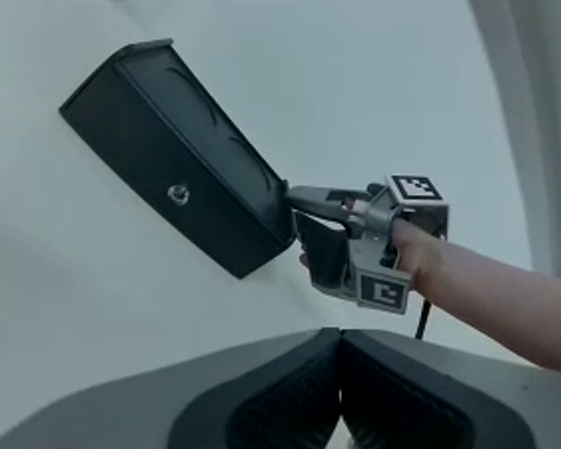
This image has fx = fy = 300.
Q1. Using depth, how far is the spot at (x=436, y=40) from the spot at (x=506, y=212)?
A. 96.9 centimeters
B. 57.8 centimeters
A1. B

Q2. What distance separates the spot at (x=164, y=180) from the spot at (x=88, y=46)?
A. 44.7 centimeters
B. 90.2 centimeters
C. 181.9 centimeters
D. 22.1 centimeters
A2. D

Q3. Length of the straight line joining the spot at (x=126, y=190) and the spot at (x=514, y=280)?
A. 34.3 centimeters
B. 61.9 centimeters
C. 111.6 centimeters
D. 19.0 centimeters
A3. A

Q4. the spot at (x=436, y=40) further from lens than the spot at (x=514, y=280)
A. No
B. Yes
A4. B

